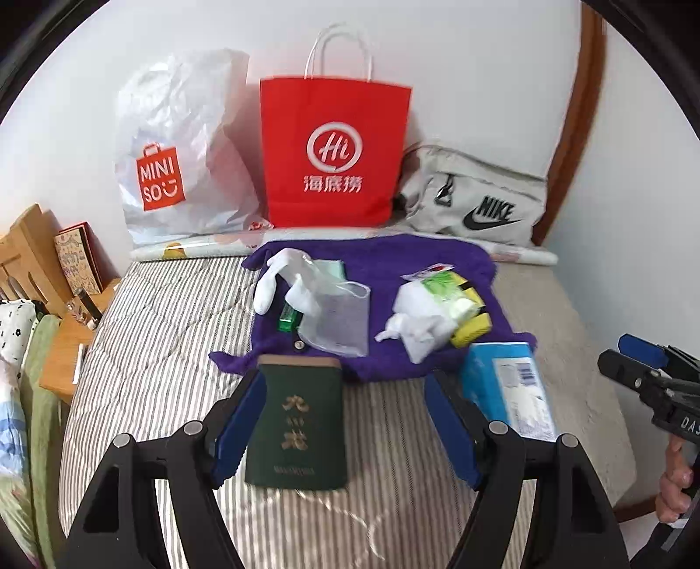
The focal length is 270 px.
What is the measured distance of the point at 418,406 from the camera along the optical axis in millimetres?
281

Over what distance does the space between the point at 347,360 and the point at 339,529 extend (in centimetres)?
17.6

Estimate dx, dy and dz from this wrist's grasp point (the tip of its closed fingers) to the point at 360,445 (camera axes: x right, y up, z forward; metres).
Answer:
(0.015, -0.110, 0.118)

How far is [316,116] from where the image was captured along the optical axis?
1.071 feet

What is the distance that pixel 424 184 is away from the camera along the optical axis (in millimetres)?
444

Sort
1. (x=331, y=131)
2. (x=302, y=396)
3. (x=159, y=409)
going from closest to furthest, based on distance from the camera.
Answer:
1. (x=302, y=396)
2. (x=159, y=409)
3. (x=331, y=131)

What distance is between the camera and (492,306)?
13.97 inches

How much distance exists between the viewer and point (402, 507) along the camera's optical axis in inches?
8.04

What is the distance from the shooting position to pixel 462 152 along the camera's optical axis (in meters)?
0.398

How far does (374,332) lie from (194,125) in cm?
38.5

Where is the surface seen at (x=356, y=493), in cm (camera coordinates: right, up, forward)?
(1.1, -18.2, 21.3)

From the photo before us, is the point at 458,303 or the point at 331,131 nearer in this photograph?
the point at 458,303

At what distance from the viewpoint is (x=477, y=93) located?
0.383 metres

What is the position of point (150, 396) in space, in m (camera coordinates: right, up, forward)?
(-0.235, -0.111, 0.246)

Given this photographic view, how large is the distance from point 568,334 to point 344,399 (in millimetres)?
436

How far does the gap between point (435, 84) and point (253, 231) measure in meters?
0.456

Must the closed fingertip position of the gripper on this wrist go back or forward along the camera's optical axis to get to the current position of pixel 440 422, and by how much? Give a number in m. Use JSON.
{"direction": "back", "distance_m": 0.037}

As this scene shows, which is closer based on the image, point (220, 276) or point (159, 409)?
point (159, 409)

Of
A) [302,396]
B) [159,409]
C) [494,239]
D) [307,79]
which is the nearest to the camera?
[302,396]

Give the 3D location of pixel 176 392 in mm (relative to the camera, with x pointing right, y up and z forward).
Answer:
(-198, -104, 258)

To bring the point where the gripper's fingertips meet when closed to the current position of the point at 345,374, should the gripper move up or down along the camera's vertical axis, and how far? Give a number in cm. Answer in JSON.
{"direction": "down", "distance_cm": 3.9}

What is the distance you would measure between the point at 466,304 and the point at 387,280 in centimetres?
12.9

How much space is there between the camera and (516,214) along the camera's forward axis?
17.35 inches

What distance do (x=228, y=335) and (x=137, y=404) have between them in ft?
0.509

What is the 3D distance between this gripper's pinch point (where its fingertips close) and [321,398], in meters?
0.099

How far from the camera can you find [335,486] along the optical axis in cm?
16.9

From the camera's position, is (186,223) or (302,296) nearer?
(302,296)
